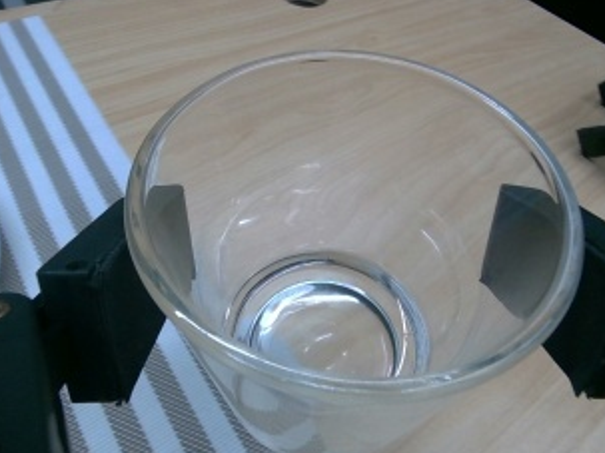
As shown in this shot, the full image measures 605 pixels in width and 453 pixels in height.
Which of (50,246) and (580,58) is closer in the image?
(50,246)

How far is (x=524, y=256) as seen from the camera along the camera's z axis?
3.48 inches

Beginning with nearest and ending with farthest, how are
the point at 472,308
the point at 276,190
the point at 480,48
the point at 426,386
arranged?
the point at 426,386
the point at 472,308
the point at 276,190
the point at 480,48

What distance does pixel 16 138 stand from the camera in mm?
304

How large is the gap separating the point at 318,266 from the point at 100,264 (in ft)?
0.29

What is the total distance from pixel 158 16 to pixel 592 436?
1.497 ft

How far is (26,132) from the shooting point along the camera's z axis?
30.8 centimetres

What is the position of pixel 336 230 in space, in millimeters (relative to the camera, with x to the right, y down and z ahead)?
(11, 1, 145)

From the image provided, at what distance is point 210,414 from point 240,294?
0.310 ft

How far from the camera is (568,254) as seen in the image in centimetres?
7.4

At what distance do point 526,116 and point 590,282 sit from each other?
1.123 ft

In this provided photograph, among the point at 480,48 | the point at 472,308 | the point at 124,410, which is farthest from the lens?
the point at 480,48

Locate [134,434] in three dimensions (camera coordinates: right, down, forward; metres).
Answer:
(-0.076, 0.095, 0.198)

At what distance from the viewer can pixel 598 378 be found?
76mm

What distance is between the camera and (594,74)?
422 millimetres

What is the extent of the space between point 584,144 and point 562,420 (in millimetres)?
215

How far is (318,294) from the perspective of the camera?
153 mm

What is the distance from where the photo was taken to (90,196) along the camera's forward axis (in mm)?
278

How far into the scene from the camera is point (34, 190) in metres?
0.28

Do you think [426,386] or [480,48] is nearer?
[426,386]

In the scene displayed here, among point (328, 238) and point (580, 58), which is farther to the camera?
point (580, 58)

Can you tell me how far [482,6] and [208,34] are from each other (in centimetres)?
31.1

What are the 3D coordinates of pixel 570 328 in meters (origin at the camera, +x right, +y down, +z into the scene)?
(0.052, 0.020, 0.082)
